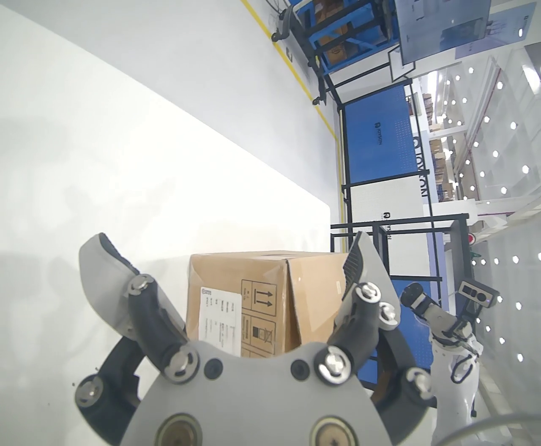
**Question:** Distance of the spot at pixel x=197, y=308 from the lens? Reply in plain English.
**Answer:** Roughly 27.8 centimeters.

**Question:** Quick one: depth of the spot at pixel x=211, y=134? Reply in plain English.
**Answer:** 34.7 centimeters from the camera.

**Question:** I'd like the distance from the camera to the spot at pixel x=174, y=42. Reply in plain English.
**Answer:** Approximately 98.1 centimeters.

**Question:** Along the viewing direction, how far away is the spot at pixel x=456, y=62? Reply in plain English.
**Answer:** I'd estimate 241.3 centimeters.

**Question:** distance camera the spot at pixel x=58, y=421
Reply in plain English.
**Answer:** It's 16.2 centimeters away.

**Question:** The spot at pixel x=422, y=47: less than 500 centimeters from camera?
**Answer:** yep

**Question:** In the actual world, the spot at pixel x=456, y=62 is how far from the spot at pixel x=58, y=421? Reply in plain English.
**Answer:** That's roughly 436.4 centimeters.

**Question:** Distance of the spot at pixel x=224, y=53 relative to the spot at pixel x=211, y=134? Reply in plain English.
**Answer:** ~135.1 centimeters

